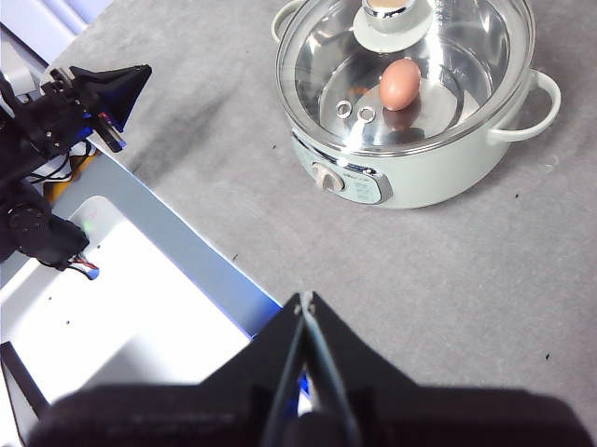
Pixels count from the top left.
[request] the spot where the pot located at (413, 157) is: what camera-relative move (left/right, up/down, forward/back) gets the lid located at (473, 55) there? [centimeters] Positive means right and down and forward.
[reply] (-8.4, 12.1, -8.4)
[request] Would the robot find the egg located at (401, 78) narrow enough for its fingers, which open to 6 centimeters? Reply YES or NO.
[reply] YES
